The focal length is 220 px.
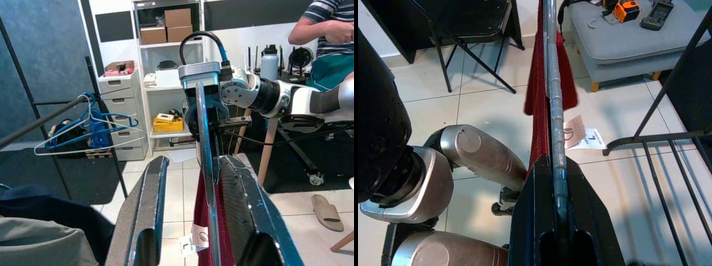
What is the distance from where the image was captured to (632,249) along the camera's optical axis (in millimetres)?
803

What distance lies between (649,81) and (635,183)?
664 millimetres

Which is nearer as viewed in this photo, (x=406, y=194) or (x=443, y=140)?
(x=406, y=194)

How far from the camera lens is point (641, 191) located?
0.91 meters

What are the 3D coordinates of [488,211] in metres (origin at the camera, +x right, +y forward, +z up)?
(-0.204, 0.948, -0.360)

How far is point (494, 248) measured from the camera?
409mm

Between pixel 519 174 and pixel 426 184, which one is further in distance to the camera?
pixel 519 174

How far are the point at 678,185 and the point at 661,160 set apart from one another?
0.390 feet

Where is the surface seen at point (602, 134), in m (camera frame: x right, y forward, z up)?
(0.335, 1.105, -0.034)

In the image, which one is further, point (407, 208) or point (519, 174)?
point (519, 174)

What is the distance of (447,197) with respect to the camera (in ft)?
1.14

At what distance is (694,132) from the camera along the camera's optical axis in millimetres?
1005

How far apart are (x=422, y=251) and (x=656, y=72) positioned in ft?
4.48

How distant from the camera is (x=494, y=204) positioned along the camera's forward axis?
0.95 m

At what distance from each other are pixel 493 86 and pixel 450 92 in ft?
0.90

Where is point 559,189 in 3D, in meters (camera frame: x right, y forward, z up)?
(0.008, 0.074, -0.021)

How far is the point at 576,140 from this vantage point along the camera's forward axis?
1093mm

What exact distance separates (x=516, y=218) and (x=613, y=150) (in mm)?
1043

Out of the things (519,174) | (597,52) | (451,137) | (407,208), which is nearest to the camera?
(407,208)

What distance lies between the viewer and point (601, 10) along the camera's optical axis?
1149mm

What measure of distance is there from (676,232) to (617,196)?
232 mm

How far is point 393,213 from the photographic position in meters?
0.28

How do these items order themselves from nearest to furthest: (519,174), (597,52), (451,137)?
(451,137) < (519,174) < (597,52)
